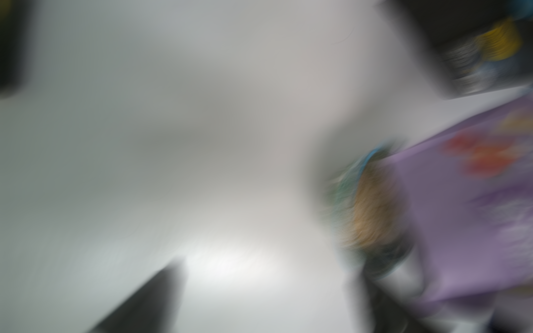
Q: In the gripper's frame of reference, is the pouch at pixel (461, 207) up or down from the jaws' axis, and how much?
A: up: 1.1 centimetres
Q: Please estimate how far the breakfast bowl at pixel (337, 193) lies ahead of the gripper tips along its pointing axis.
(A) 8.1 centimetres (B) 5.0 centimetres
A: (A) 8.1 centimetres
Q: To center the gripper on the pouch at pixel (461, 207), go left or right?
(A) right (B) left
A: (A) right
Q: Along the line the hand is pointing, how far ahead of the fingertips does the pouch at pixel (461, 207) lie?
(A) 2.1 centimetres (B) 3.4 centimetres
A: (B) 3.4 centimetres
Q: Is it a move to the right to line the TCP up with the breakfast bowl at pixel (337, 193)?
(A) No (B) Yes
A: (B) Yes
